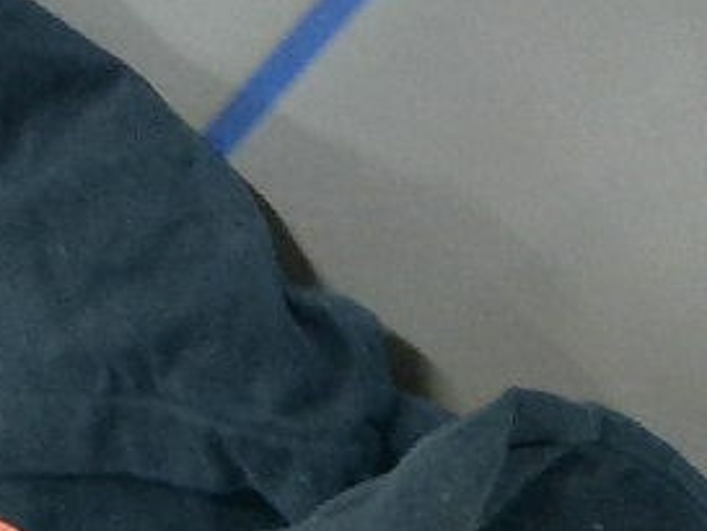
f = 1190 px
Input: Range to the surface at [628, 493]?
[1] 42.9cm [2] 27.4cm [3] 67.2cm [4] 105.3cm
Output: [2] 27.4cm
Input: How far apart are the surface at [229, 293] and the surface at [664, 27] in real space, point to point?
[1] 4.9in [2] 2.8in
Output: [1] 4.9in
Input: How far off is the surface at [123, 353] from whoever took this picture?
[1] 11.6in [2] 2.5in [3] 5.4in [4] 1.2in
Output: [1] 11.6in
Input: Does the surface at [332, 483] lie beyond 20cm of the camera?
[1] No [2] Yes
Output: [2] Yes
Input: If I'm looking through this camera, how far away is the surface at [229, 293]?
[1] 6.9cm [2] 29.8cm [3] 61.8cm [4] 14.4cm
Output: [2] 29.8cm
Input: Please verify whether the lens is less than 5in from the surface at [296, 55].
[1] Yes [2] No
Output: [2] No
